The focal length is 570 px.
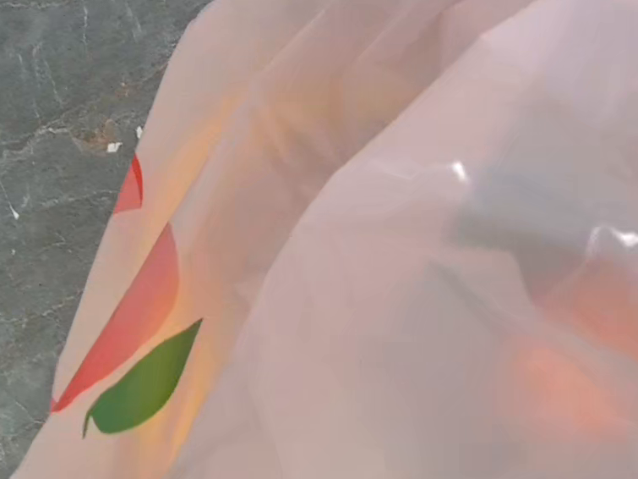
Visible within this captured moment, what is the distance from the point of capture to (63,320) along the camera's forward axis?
0.811 ft

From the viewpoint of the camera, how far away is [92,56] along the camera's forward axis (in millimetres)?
248

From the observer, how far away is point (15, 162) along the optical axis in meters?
0.254

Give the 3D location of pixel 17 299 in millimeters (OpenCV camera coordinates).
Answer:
(-143, 26, 252)

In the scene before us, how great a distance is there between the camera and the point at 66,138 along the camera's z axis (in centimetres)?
24.9

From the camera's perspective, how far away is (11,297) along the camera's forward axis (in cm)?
25.2

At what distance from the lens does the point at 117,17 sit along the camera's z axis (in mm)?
247

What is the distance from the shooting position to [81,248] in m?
0.247

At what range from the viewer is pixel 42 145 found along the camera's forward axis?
252mm

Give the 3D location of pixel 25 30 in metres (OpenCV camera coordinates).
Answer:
(-0.141, -0.094, 0.255)

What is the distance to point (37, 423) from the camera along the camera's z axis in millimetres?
248

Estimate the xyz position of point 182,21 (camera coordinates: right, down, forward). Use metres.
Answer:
(-0.061, -0.089, 0.241)
